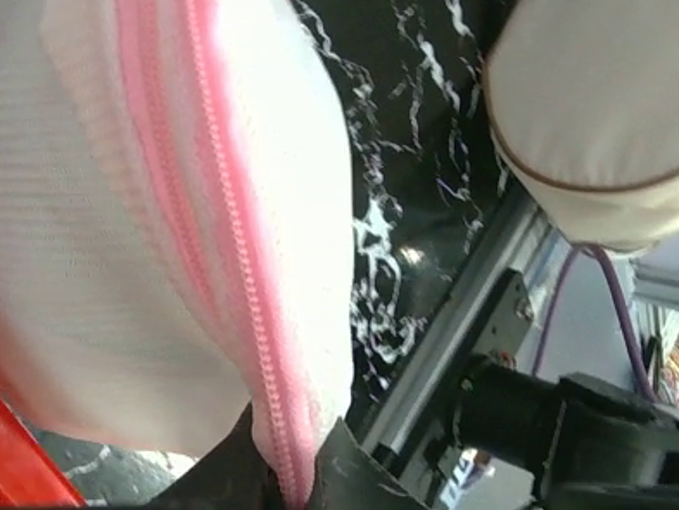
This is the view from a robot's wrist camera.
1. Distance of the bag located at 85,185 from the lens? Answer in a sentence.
The camera is separated from the bag located at 85,185 by 13.1 cm.
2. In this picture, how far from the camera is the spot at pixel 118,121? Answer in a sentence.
The depth of the spot at pixel 118,121 is 11.5 cm.
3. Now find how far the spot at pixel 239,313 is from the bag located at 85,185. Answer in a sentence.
A string stretched from the bag located at 85,185 to the spot at pixel 239,313 would measure 4.7 cm.
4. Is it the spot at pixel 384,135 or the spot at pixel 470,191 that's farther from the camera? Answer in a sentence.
Of the pair the spot at pixel 384,135 and the spot at pixel 470,191, the one farther out is the spot at pixel 470,191.
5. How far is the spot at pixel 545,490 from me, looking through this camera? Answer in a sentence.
The distance from the camera to the spot at pixel 545,490 is 40.7 cm.
